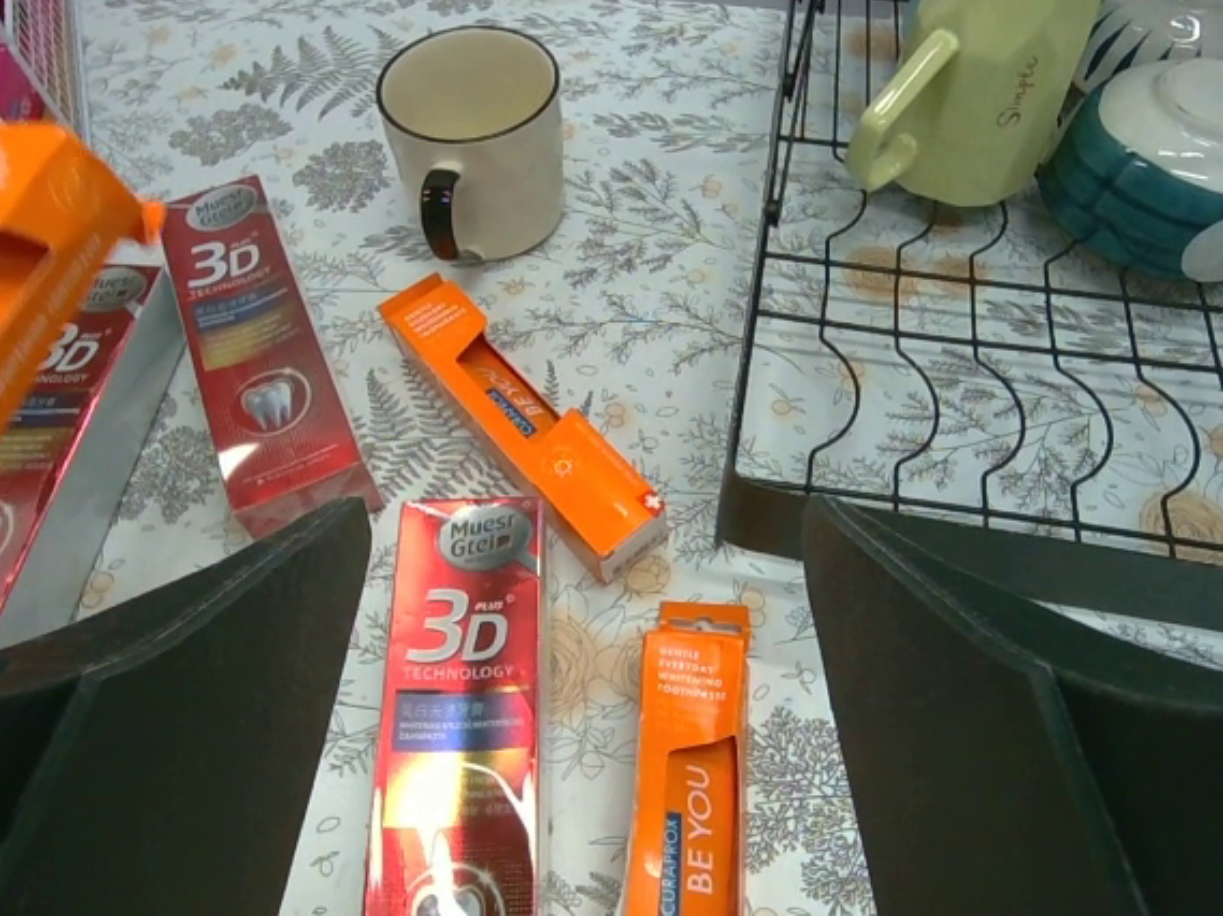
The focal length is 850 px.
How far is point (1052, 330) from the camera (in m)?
0.406
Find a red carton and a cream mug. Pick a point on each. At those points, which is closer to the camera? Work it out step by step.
Red carton: pixel (291, 459), depth ≈ 34.7 cm
Cream mug: pixel (959, 130), depth ≈ 40.0 cm
Depths: 34.7 < 40.0
Closer to the camera: red carton
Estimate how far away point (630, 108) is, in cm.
52.4
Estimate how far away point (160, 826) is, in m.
0.079
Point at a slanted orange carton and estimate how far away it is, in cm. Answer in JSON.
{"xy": [13, 216], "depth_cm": 20.7}
